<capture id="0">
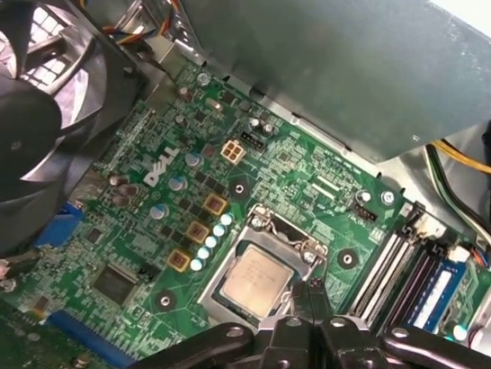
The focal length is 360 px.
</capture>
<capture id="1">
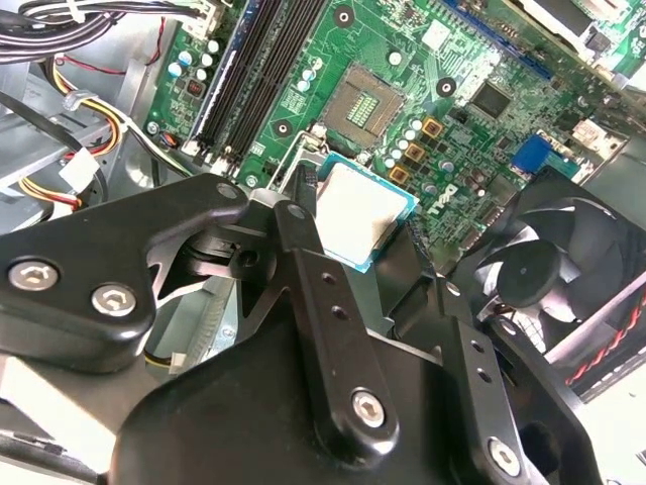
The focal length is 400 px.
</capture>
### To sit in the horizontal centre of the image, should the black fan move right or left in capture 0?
Right.

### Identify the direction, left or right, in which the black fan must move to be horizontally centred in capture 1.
Left.

